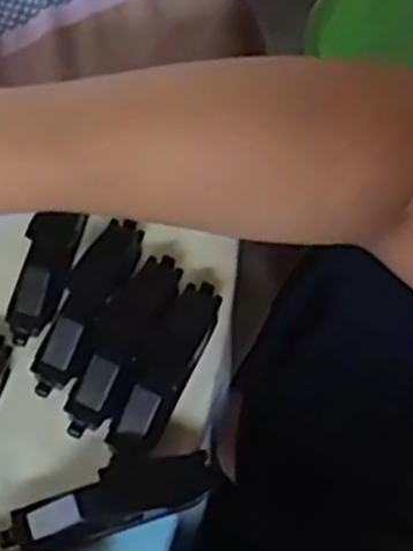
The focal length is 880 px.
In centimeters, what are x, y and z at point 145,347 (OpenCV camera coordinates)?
(-2.5, 2.9, 35.0)

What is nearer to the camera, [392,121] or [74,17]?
[392,121]

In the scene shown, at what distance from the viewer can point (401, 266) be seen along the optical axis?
0.363m

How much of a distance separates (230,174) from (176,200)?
0.077 feet

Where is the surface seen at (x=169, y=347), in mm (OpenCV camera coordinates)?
(-15, 28, 349)

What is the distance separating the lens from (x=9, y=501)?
12.64 inches

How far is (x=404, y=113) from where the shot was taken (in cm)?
32.0

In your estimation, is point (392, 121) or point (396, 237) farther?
point (396, 237)

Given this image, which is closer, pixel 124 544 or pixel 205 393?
pixel 124 544

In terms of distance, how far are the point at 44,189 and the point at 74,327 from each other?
0.058 metres

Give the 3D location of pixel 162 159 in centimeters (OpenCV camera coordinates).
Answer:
(-1.7, -4.3, 32.8)

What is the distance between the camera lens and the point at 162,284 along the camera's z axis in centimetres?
36.4

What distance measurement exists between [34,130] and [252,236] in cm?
10.0

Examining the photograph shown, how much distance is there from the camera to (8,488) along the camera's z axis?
1.063ft

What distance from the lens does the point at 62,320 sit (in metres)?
0.341

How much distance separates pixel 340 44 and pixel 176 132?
96.7 centimetres

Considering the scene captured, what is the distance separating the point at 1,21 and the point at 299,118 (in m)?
0.185

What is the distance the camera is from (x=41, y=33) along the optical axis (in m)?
0.422

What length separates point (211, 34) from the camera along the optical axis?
43.1cm

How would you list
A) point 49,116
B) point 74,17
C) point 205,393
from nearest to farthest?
1. point 49,116
2. point 205,393
3. point 74,17

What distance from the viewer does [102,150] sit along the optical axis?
1.040 ft

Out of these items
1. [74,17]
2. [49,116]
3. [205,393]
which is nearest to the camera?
[49,116]

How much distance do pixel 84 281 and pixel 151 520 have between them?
100mm
